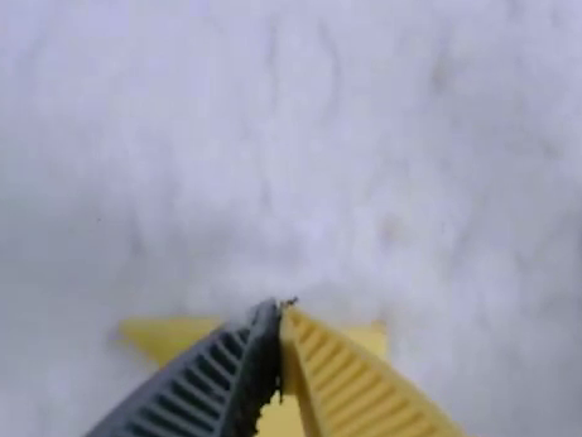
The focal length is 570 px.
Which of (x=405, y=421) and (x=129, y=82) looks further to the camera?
(x=129, y=82)

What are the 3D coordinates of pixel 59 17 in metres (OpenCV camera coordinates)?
(-0.056, -0.049, 0.139)

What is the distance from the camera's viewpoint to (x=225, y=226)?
15.0 centimetres

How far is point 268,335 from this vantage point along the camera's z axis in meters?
0.12

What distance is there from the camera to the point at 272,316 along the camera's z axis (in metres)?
0.12

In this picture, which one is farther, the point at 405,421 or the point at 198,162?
the point at 198,162

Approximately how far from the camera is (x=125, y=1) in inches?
5.55

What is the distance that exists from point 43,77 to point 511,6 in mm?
119

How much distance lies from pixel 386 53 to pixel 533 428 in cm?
10.6

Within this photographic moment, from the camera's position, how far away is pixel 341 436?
0.09 m

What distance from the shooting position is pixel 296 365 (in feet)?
0.37

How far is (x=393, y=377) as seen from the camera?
10.3 cm

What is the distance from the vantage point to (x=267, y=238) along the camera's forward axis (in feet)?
0.49

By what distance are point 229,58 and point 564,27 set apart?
8.8cm

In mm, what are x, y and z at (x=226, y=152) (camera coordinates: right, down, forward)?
(-17, -17, 148)

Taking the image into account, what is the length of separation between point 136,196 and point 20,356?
0.05m

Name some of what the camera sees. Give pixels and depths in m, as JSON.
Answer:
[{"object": "yellow triangle", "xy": [159, 337], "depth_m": 0.149}]
